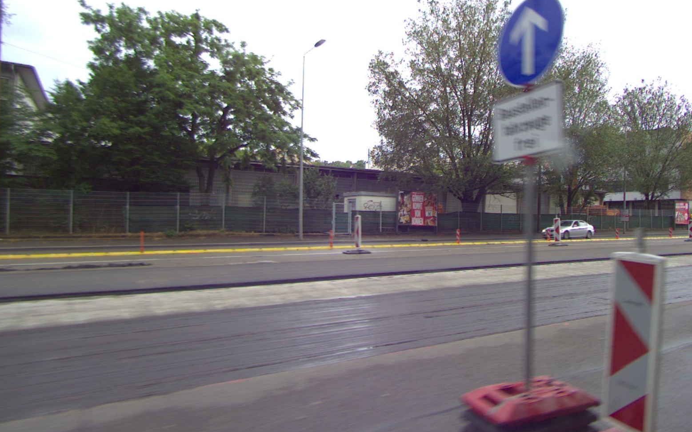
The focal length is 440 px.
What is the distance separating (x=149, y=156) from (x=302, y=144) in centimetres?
857

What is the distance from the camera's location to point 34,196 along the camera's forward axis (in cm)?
2475

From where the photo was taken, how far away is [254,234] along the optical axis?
25.6 metres

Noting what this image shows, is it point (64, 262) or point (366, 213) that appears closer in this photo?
point (64, 262)

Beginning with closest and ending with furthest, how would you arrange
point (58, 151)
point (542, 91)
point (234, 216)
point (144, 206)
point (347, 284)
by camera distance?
1. point (542, 91)
2. point (347, 284)
3. point (58, 151)
4. point (144, 206)
5. point (234, 216)

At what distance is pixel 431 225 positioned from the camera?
3396 cm

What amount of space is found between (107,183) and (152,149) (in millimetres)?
4810

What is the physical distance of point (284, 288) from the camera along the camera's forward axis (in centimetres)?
818

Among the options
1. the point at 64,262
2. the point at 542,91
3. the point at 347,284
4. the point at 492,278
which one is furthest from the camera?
the point at 64,262

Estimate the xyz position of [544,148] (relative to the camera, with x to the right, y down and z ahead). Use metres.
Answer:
(1.28, -0.41, 2.79)

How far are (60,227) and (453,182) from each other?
89.8ft

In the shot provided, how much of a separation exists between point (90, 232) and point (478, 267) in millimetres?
19939

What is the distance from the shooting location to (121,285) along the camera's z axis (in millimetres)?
7730

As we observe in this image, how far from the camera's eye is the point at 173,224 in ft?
80.9

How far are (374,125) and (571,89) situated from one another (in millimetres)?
40389

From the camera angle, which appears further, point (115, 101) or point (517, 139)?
point (115, 101)

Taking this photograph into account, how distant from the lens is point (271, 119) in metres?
24.4

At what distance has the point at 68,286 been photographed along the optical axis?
24.4 feet

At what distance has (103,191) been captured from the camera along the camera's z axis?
25.6m

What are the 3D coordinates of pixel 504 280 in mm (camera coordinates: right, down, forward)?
(3446, 1351, 9403)

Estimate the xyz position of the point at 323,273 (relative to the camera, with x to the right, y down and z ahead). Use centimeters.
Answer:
(-48, 121, 955)

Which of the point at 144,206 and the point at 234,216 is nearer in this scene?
the point at 144,206

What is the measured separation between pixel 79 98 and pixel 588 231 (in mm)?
34330
